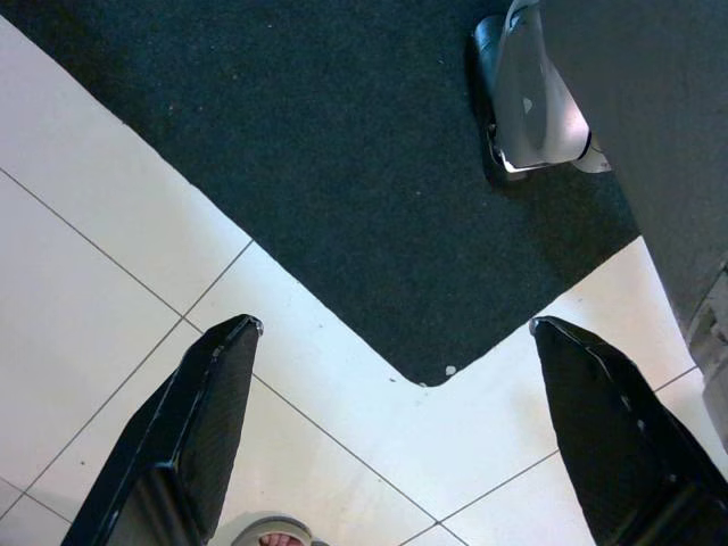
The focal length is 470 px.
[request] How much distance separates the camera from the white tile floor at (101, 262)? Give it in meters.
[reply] I'd estimate 0.698 m.
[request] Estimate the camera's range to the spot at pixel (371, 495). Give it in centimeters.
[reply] The depth is 87.3 cm.
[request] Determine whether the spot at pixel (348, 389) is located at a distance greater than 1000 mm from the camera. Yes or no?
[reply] No.
